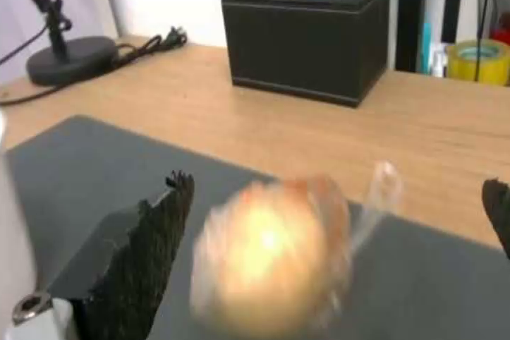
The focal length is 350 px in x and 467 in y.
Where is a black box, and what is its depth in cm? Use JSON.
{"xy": [307, 37], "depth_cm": 41.9}
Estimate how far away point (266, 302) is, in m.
0.187
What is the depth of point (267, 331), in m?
0.197
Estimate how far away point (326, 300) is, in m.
0.219
